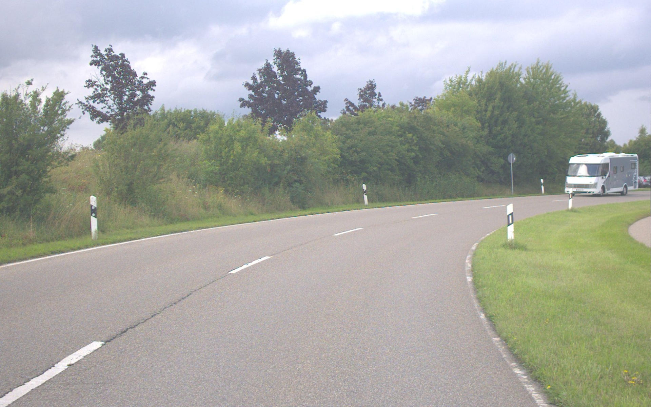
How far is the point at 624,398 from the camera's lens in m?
7.86

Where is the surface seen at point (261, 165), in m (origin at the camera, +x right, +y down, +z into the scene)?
(-2.45, -1.33, 46.23)

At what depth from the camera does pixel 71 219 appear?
30.0m

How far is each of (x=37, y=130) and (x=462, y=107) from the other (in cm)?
4853

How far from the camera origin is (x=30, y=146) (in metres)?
28.9

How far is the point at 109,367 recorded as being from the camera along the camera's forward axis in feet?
30.7

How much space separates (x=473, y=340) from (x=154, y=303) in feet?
14.6

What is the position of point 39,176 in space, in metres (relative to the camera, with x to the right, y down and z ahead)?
(-6.97, -0.56, 28.51)

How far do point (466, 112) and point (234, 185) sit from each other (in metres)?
32.8

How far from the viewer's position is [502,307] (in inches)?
525

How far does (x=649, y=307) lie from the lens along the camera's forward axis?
46.5ft

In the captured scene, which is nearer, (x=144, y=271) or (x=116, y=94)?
(x=144, y=271)

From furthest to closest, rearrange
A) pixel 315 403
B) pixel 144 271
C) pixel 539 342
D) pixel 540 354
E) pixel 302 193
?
pixel 302 193
pixel 144 271
pixel 539 342
pixel 540 354
pixel 315 403

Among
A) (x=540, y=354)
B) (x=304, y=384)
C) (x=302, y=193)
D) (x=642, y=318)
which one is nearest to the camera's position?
(x=304, y=384)

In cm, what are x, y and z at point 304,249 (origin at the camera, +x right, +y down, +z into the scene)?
(-39, 104, 2445)

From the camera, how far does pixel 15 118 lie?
29568 millimetres

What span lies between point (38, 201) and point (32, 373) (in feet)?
69.5

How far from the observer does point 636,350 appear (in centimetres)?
1017

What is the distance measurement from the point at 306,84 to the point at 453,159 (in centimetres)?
1060

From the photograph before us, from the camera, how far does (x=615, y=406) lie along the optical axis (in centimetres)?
750

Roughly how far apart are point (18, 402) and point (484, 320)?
20.6 feet

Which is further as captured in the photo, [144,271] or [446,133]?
[446,133]
